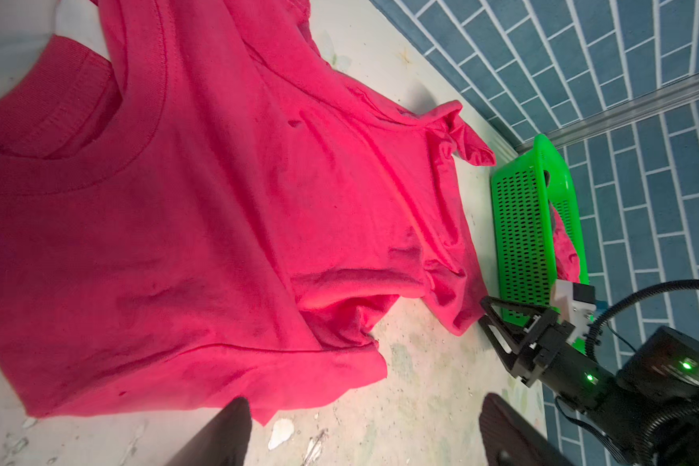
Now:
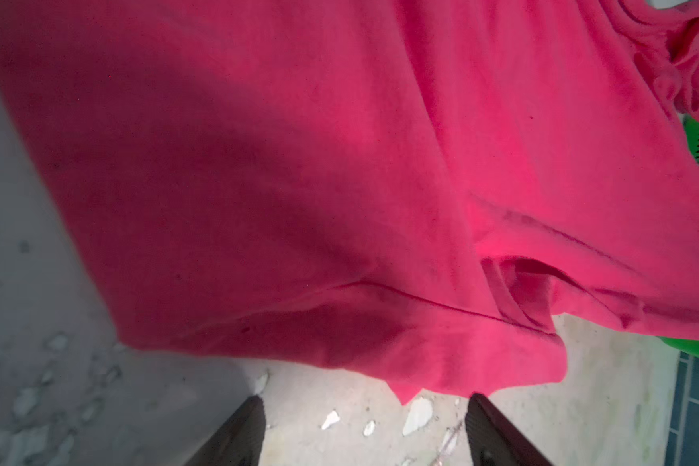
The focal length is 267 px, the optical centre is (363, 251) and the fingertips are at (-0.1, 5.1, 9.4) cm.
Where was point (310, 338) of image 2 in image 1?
[173, 391]
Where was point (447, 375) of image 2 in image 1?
[286, 396]
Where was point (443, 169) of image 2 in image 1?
[262, 261]
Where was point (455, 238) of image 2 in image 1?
[275, 304]
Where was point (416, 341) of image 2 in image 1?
[257, 377]
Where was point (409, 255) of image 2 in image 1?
[240, 322]
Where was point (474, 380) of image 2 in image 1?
[308, 396]
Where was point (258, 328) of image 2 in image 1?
[131, 390]
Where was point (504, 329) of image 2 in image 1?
[322, 356]
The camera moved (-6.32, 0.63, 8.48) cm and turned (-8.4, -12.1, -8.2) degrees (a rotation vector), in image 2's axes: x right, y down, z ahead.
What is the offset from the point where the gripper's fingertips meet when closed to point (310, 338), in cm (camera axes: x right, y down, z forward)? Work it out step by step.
Match in image 1: (173, 391)
Lens distortion: small
Corrected for the turn = (173, 391) rotated by (8.4, 12.1, 8.2) degrees = (243, 312)
Shift in x = 243 − 310 = -67 px
Pixels from centre = 243 − 363 = -120 px
Depth = (focal length × move right − pixels from centre × move ahead) / shift = (267 × (-6.32) − (-120) × 8.48) / (-67) = (-1687.44 − (-1017.6)) / (-67) = -669.84 / (-67) = 10.0 cm
Right of the camera ≈ -2.0 cm
Down from the camera ≈ 3.0 cm
From the fingertips = (right, down, depth) − fingertips = (-2.0, 3.0, 10.0) − (-0.1, 5.1, 9.4) = (-1.9, -2.1, 0.6) cm
If I closed now, would that point be between the fingertips? maybe
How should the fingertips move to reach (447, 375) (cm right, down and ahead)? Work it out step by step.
Match in image 1: (286, 396)
Lens distortion: small
Corrected for the turn = (286, 396) rotated by (8.4, 12.1, 8.2) degrees = (332, 337)
Shift in x = 332 − 447 = -115 px
Pixels from centre = 332 − 363 = -31 px
Depth = (focal length × move right − pixels from centre × move ahead) / shift = (267 × (-6.32) − (-31) × 8.48) / (-115) = (-1687.44 − (-262.88)) / (-115) = -1424.56 / (-115) = 12.4 cm
Right of the camera ≈ 3.9 cm
Down from the camera ≈ 5.4 cm
From the fingertips = (right, down, depth) − fingertips = (3.9, 5.4, 12.4) − (-0.1, 5.1, 9.4) = (4.0, 0.3, 3.0) cm
If I closed now, would that point be between the fingertips? no
